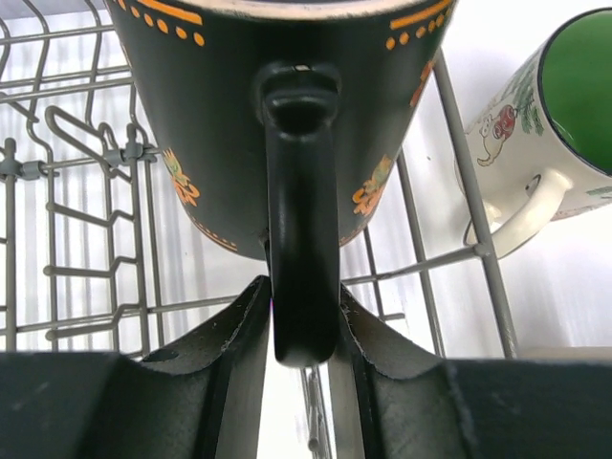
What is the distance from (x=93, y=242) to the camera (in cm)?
27.2

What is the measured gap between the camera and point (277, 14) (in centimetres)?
7.2

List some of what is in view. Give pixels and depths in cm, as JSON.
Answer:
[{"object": "black mug", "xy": [287, 124], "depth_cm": 8.2}]

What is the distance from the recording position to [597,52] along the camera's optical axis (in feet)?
0.722

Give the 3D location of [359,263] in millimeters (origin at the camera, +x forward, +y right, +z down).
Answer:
(272, 38, 22)

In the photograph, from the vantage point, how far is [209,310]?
264mm

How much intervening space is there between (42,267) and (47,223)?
0.106 feet

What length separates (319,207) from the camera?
0.091 metres

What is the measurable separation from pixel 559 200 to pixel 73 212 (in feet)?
1.002

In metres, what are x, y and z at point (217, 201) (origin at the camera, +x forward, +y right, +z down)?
(0.124, -0.029, -0.010)

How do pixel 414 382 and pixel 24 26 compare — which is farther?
pixel 24 26

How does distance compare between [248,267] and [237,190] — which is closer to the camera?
[237,190]

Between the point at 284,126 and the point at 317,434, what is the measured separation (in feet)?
0.737

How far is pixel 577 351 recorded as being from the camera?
243 mm

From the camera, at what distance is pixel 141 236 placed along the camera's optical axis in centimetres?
27.0

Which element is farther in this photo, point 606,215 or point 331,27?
point 606,215

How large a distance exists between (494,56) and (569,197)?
0.166 metres

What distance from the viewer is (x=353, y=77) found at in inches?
3.27
